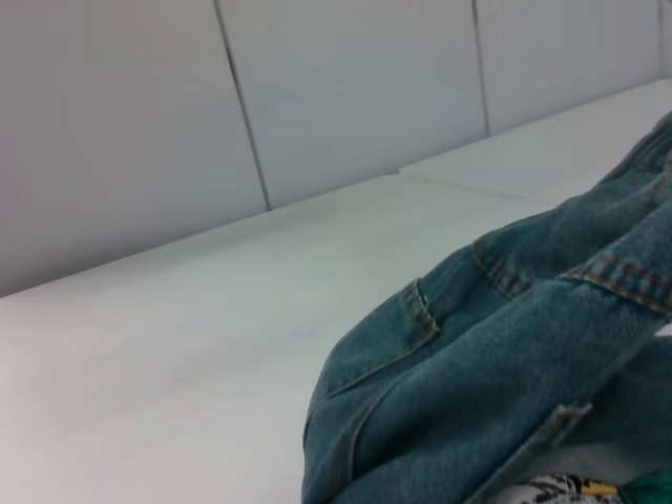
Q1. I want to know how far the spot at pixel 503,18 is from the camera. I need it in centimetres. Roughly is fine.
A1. 101cm

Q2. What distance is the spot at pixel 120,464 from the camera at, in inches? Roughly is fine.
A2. 16in

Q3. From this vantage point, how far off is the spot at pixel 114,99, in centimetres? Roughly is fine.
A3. 79cm

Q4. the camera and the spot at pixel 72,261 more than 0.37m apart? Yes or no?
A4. Yes

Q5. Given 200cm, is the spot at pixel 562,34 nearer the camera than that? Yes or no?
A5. Yes

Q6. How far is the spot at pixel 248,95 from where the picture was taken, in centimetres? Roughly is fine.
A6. 86cm

